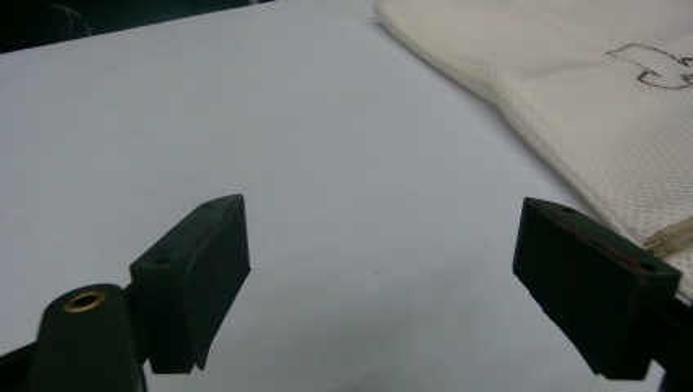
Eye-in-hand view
Where in the image do you see the bag, and how far from the camera (in inches)?

(590, 90), 9.6 inches

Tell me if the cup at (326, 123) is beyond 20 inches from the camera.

not in the image

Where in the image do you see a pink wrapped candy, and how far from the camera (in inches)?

not in the image

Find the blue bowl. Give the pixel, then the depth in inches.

no blue bowl in this image

